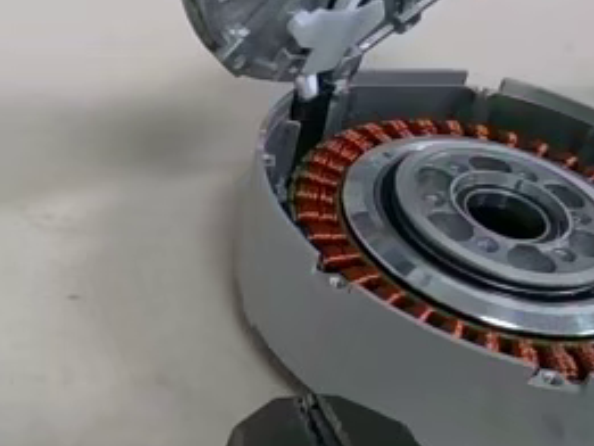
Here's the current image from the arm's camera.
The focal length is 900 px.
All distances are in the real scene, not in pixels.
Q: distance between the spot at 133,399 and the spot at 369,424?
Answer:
6.6 centimetres
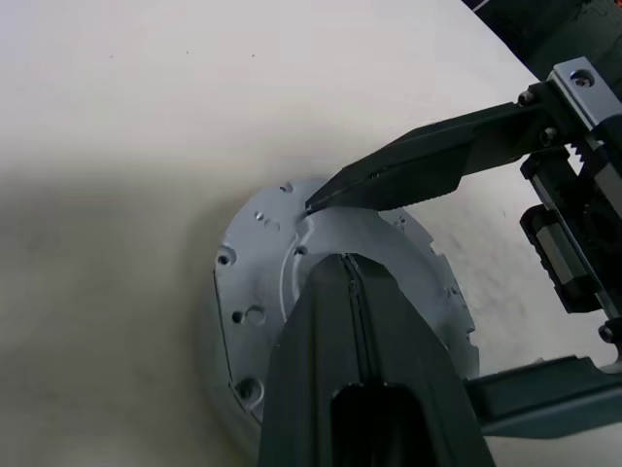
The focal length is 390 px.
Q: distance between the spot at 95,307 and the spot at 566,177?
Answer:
15.2 centimetres
